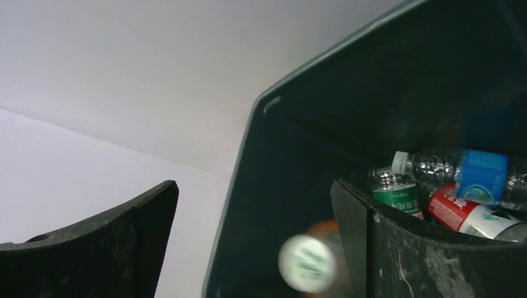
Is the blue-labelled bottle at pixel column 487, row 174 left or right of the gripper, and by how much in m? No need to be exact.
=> 0.26 m to the right
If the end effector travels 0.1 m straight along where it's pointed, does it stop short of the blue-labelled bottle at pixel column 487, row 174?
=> Nope
